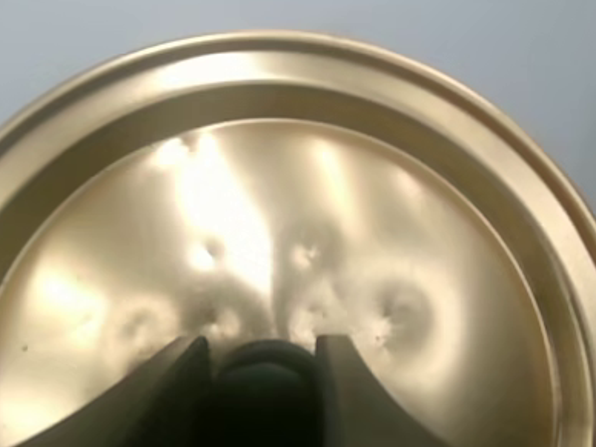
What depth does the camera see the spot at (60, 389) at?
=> 15.2 centimeters.
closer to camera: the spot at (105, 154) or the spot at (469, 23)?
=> The spot at (105, 154) sits closer.
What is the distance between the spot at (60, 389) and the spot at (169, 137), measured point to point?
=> My estimate is 7.0 centimeters.
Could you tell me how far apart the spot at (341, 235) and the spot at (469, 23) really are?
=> Around 33.0 centimeters, point to point.
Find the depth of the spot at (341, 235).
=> The spot at (341, 235) sits about 15.9 centimeters away.
